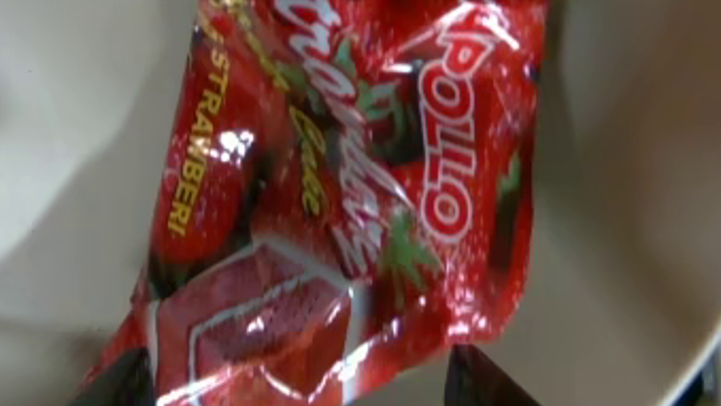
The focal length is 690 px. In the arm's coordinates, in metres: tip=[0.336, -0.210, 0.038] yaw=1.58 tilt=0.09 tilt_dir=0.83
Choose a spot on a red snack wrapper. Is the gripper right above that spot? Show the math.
Red snack wrapper: pixel (339, 251)
Going straight down, the gripper lands at: (297, 364)
Error right in the picture ≈ 0.006 m
Error up in the picture ≈ 0.018 m
Picture right, in the arm's axes = (cos(yaw), sin(yaw)) = (cos(1.58), sin(1.58)) = (-0.009, 1.000)
Picture up, in the arm's axes = (-sin(yaw), cos(yaw)) = (-1.000, -0.009)
Move = error right × picture right + error up × picture up = 0.006 × (-0.009, 1.000) + 0.018 × (-1.000, -0.009) = (-0.018, 0.006) m
Goal = tip + move = (0.336, -0.210) + (-0.018, 0.006) = (0.318, -0.204) m
Length of the move = √((-0.018)² + 0.006²) = 0.019 m
Lined up (within 0.02 m)? 0.019 < 0.02, so yes
